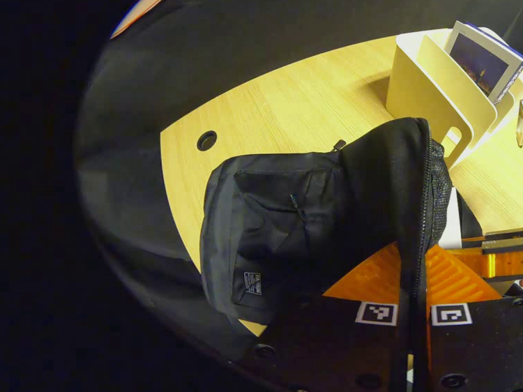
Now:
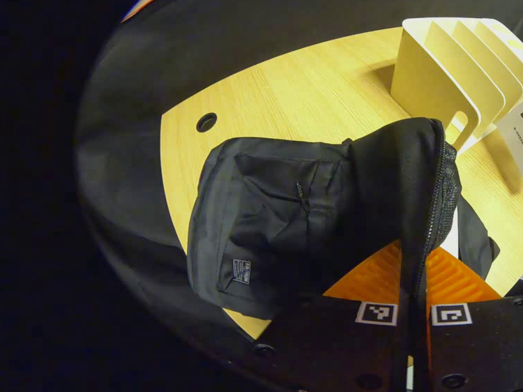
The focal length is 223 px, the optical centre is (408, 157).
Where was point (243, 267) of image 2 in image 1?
[254, 279]
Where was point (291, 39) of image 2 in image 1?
[285, 53]
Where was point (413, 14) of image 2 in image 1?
[405, 24]
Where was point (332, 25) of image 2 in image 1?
[325, 38]
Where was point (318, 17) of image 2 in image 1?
[311, 31]
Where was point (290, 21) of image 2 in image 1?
[283, 36]
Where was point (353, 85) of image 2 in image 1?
[349, 100]
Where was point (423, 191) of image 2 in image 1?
moved
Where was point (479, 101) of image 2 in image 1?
[472, 118]
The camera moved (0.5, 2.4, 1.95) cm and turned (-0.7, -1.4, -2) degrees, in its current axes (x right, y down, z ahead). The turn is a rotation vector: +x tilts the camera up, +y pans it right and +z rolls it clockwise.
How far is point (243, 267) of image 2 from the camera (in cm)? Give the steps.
Same point in image 1: (254, 279)
Lens distortion: too large to triangulate
Depth ≈ 19.8 cm
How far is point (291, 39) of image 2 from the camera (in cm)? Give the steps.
Same point in image 1: (285, 53)
Lens distortion: too large to triangulate
Depth ≈ 45.6 cm
